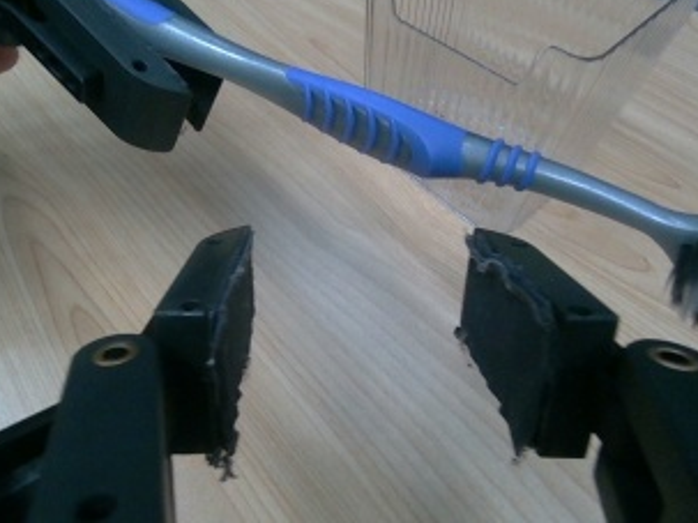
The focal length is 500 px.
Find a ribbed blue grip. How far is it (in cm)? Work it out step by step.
Position in the image: (376, 125)
Edges: (302, 93), (461, 161)
Span in pixels = sqrt((461 - 302)^2 + (161 - 93)^2) = 173 px
True span: about 3.3 cm
Depth = focal length * true span / span in pixels = 500 * 3.3 / 173 = 9.5 cm
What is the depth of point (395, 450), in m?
0.191
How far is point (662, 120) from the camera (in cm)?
30.4
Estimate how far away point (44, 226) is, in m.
0.258
